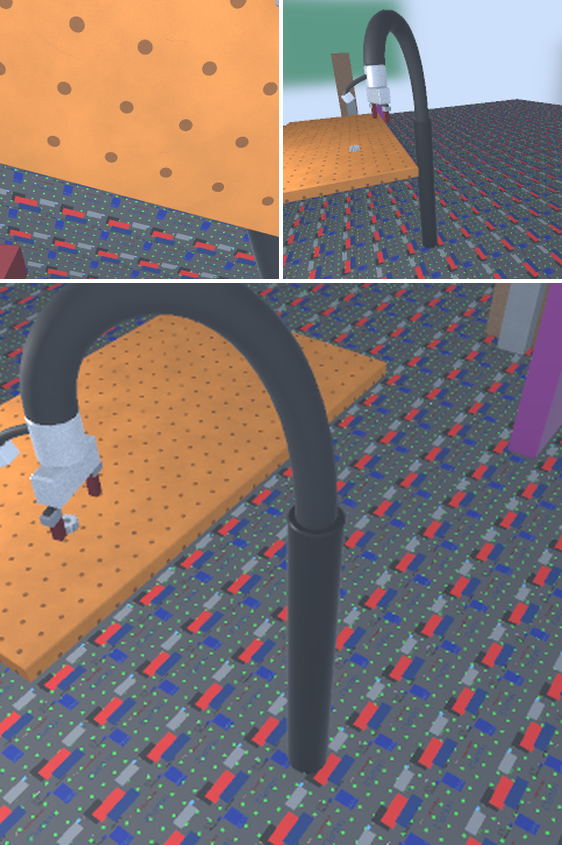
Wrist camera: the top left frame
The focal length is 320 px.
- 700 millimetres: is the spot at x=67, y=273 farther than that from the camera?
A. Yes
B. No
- A
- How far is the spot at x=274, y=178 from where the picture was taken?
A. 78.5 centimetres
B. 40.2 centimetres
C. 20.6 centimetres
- C
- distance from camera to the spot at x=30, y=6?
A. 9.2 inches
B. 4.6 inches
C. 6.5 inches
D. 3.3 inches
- C
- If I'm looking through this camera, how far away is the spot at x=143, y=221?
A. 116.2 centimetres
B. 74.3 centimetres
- A
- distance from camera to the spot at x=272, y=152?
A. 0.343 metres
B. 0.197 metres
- B
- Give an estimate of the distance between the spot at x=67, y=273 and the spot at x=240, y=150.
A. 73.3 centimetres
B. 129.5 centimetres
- B
